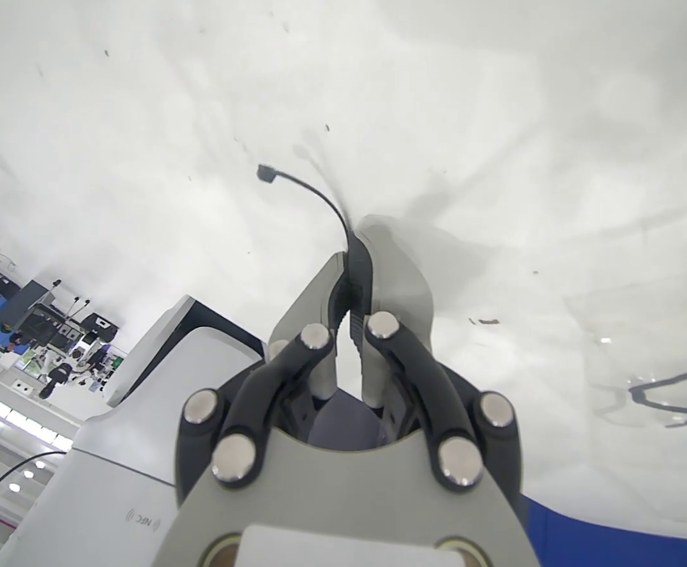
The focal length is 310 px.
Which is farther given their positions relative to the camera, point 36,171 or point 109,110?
point 36,171

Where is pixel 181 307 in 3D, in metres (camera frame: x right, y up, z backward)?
(-0.294, -0.045, -0.566)

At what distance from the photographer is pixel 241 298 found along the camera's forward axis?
0.683ft

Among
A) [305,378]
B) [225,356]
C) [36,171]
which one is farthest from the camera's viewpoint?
[225,356]

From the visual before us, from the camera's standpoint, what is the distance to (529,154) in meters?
0.07

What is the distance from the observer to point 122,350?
4577 millimetres

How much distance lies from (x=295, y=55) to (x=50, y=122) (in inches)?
5.59

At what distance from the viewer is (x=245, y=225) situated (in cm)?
13.4

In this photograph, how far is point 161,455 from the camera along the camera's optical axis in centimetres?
37.5

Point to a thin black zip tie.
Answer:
[315, 189]

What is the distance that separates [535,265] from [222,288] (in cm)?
18.2

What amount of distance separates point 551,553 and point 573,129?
680 mm

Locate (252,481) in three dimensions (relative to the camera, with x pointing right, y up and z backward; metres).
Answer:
(-0.016, -0.037, -0.059)

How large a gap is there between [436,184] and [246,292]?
5.73 inches

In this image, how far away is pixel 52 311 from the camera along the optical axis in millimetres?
3638

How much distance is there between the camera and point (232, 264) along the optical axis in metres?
0.17

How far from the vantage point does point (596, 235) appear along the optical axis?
76mm

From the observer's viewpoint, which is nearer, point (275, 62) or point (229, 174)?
point (275, 62)
